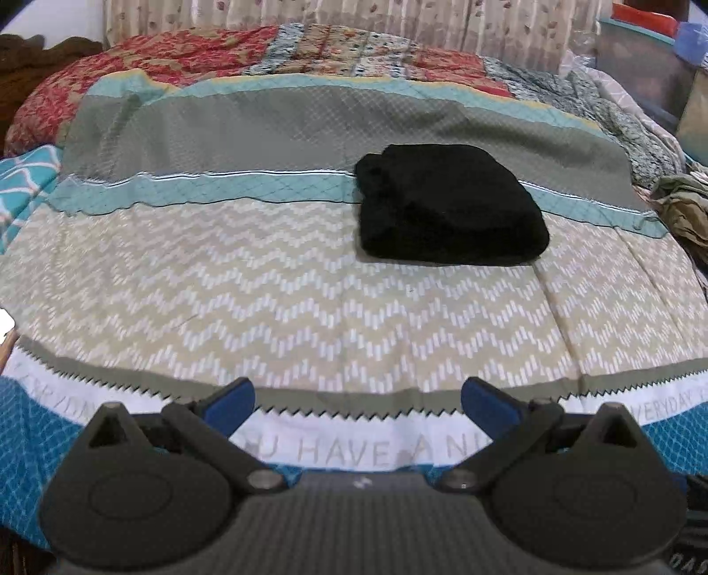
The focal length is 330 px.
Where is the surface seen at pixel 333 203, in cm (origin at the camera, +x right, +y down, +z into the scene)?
(-3.7, -12.8, 40.9)

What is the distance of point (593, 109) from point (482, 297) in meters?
0.963

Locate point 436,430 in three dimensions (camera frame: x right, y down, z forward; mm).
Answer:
(53, 90, 219)

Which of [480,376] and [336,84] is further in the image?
[336,84]

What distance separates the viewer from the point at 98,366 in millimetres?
221

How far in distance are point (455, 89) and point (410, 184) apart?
42.2cm

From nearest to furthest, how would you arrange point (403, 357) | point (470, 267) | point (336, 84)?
point (403, 357) < point (470, 267) < point (336, 84)

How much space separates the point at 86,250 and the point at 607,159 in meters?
0.993

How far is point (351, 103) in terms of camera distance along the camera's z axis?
1.721 ft

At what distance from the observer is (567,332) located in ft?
0.889

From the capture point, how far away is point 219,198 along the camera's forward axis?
404 millimetres

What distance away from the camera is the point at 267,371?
24.3 centimetres

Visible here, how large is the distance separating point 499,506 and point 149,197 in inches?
20.99

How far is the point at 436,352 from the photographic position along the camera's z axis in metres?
0.266

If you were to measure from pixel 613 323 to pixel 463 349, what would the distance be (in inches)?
7.45

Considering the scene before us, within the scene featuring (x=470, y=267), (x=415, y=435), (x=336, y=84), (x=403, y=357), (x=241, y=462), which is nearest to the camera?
(x=241, y=462)

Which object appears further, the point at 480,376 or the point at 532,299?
the point at 532,299

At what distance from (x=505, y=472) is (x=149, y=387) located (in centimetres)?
25.6

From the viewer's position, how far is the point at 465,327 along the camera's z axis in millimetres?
285

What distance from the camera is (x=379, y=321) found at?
286 millimetres

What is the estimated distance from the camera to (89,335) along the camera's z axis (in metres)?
0.240

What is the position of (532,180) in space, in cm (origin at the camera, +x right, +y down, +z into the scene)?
(29.0, -21.1, 48.5)
